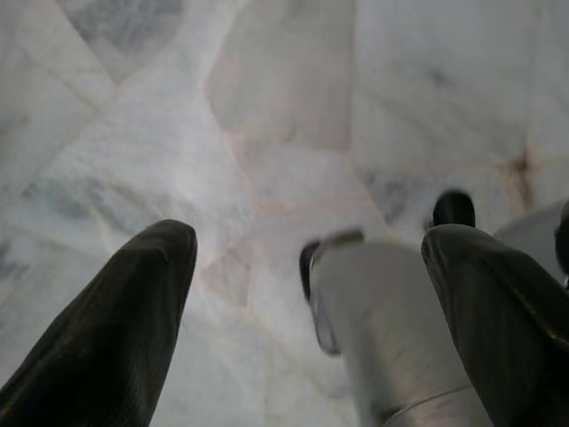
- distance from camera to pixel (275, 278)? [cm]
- 62.1cm.
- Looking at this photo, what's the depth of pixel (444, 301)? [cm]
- 9.2cm.
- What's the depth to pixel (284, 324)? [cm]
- 62.4cm.
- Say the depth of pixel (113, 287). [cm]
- 6.4cm.
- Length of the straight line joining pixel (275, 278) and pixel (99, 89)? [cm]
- 44.3cm.
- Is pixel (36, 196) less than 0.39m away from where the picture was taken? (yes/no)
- No.
